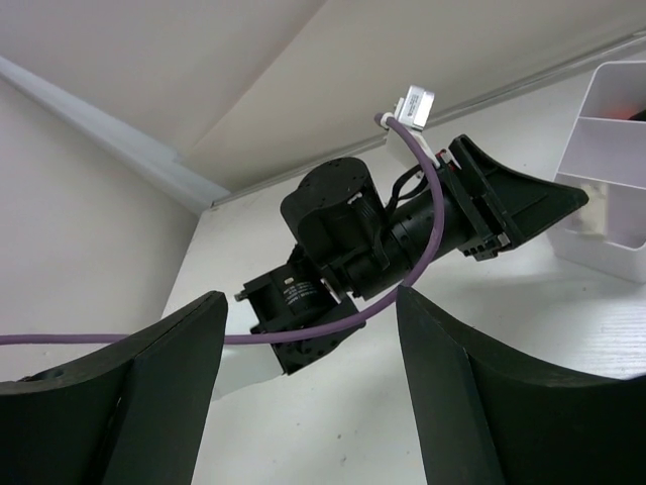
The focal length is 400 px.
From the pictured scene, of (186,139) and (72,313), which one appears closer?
(72,313)

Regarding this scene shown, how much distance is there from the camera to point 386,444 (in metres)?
0.45

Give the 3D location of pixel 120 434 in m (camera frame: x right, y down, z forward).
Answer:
(-0.037, 0.035, 0.072)

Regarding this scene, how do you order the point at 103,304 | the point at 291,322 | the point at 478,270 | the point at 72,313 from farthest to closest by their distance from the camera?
the point at 103,304, the point at 72,313, the point at 478,270, the point at 291,322

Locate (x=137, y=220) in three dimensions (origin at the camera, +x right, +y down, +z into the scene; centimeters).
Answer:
(-46.2, -6.1, 98.1)

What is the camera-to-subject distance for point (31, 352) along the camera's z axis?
2.437 ft

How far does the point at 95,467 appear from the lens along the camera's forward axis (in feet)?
0.22

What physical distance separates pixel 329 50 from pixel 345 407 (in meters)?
0.53

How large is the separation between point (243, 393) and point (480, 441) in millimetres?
606

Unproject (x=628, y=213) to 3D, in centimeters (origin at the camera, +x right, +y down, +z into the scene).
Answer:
(28.2, -2.9, 36.6)

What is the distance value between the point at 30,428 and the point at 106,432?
18mm

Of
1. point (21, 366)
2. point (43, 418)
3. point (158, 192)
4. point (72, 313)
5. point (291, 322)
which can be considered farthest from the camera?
point (158, 192)

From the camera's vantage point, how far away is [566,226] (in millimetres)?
381

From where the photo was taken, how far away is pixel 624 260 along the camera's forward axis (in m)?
0.36

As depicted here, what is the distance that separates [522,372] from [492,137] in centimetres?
58.5

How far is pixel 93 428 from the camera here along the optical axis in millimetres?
64

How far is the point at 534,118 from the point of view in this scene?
0.56 meters

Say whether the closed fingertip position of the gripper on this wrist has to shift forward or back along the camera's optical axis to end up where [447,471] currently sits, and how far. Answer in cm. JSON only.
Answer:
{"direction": "back", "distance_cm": 6.0}

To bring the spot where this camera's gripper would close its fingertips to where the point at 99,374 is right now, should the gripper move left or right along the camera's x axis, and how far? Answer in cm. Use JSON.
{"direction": "left", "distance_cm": 3.6}

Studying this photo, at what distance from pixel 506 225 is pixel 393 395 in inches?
10.54

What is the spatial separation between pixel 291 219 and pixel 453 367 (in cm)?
21.2

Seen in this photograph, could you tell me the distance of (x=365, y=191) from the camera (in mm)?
274

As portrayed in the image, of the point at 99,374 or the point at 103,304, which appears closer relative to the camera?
the point at 99,374

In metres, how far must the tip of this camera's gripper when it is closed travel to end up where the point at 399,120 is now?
0.23

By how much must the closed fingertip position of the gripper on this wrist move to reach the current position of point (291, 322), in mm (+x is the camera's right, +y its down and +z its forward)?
(-20, 38, 147)

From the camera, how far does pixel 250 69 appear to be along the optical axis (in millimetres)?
706

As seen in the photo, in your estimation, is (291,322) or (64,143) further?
(64,143)
